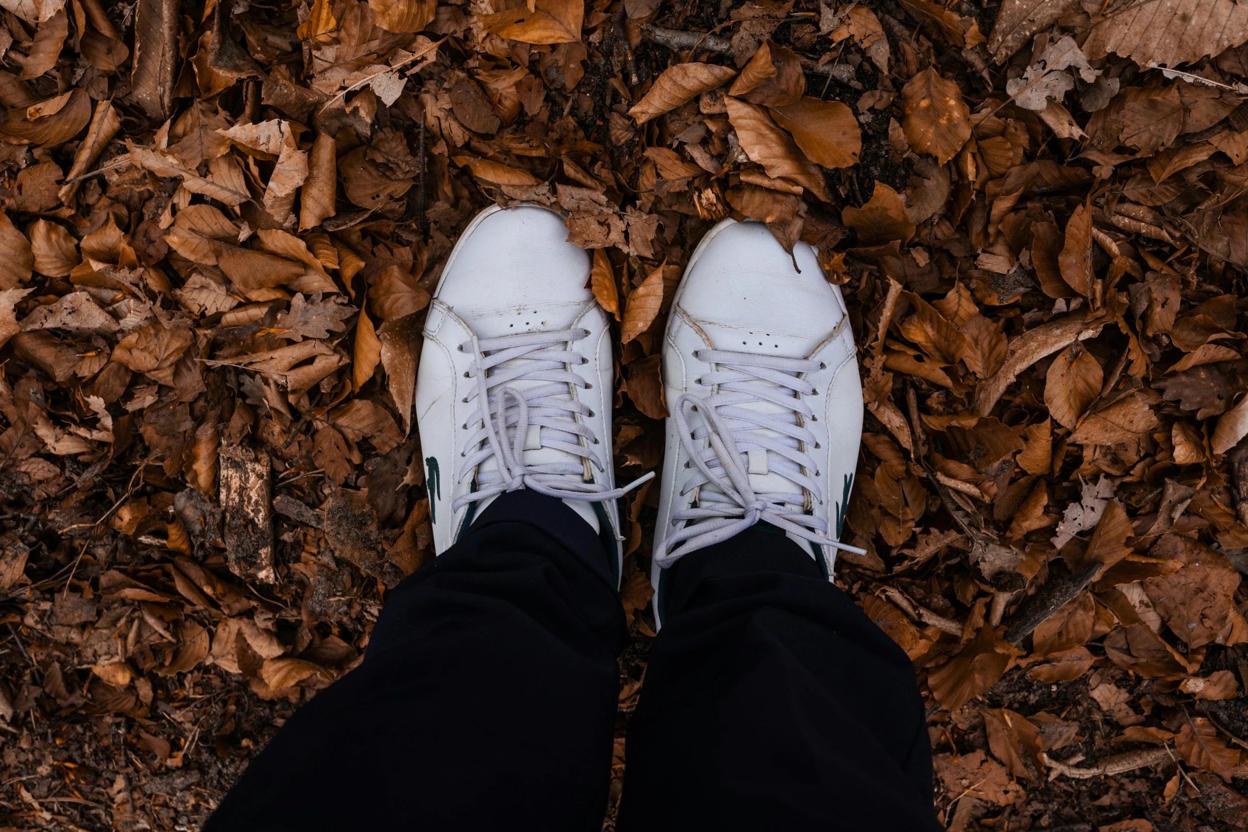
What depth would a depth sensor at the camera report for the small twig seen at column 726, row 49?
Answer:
432 mm.
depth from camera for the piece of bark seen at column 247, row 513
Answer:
476 mm.
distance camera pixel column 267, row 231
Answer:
444 mm.
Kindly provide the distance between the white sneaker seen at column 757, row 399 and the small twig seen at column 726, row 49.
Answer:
194 mm.
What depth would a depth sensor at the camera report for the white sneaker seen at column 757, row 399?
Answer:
483 mm.
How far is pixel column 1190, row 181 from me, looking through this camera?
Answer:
432 mm.
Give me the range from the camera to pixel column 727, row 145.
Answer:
440 mm.
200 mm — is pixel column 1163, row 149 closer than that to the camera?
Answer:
No.
